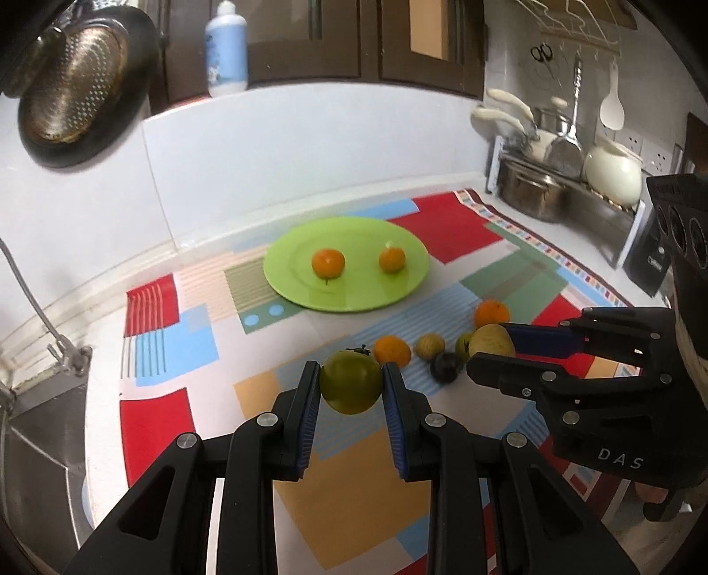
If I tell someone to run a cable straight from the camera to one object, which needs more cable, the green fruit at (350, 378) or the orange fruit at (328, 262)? the orange fruit
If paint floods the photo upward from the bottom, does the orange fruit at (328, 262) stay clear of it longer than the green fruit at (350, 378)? yes
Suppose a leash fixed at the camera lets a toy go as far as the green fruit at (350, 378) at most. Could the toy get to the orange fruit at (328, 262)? no
